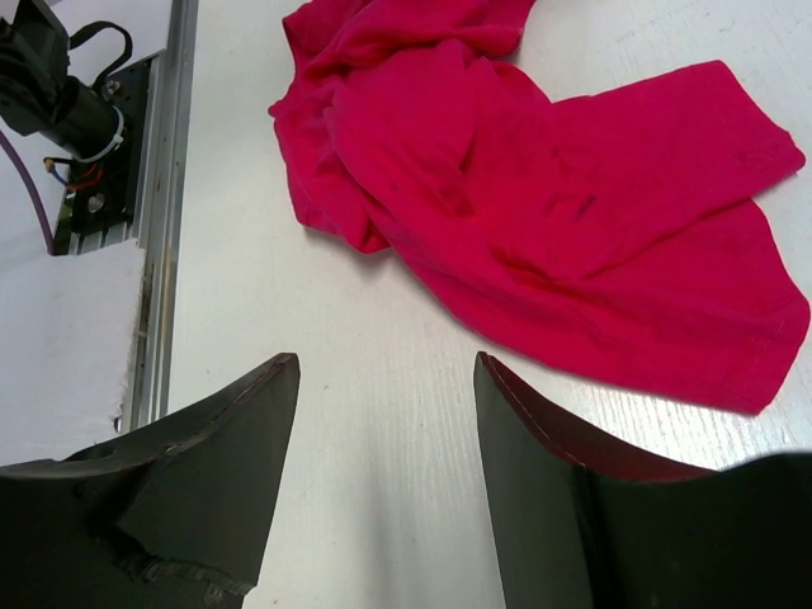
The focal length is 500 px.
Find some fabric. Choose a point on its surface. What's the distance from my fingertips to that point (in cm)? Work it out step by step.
Where the fingertips would meet: pixel (385, 367), depth ≈ 14.9 cm
Fabric: pixel (590, 231), depth ≈ 30.4 cm
Ahead = object depth - fingertip depth = 30.4 - 14.9 = 15.5 cm
Right of the fingertips ≈ 11.9 cm
Down from the fingertips ≈ -6.6 cm
Straight-line distance = √(ahead² + right² + down²) = √(15.5² + 11.9² + (-6.6)²) = 20.6 cm
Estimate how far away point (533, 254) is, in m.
0.304
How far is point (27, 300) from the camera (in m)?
0.470
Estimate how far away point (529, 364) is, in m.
0.293
